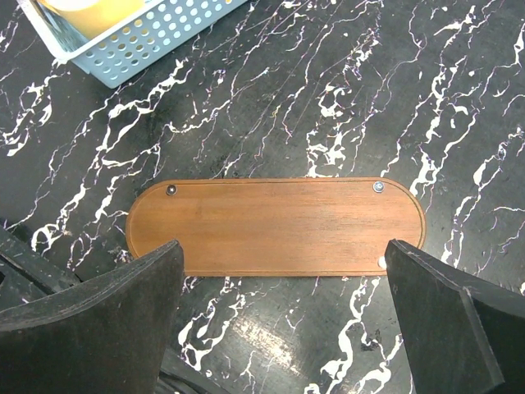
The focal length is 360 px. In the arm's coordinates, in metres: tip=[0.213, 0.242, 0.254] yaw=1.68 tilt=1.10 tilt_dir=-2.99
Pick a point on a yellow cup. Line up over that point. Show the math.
Yellow cup: at (93, 16)
Going straight down, the gripper lands at: (301, 267)
Error right in the picture ≈ -0.197 m
Error up in the picture ≈ 0.238 m
Picture right, in the arm's axes = (cos(yaw), sin(yaw)) = (cos(1.68), sin(1.68)) = (-0.109, 0.994)
Picture up, in the arm's axes = (-sin(yaw), cos(yaw)) = (-0.994, -0.109)
Move = error right × picture right + error up × picture up = -0.197 × (-0.109, 0.994) + 0.238 × (-0.994, -0.109) = (-0.215, -0.222) m
Goal = tip + move = (0.213, 0.242) + (-0.215, -0.222) = (-0.002, 0.020) m
Distance to move = √((-0.215)² + (-0.222)²) = 0.309 m
Lined up before the move (within 0.02 m)? 0.309 ≥ 0.02, so no
